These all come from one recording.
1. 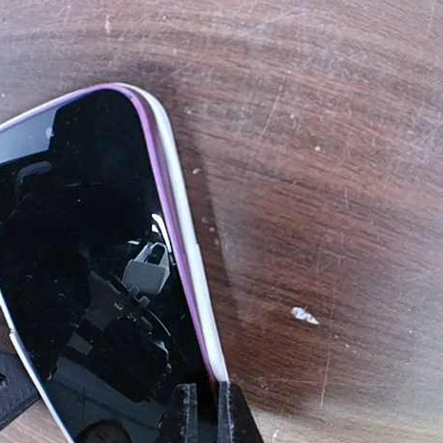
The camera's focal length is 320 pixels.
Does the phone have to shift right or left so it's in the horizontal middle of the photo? right
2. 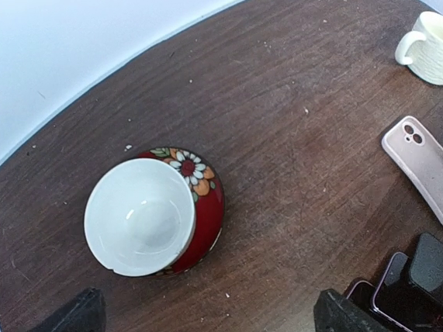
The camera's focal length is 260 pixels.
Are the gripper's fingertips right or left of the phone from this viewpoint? left
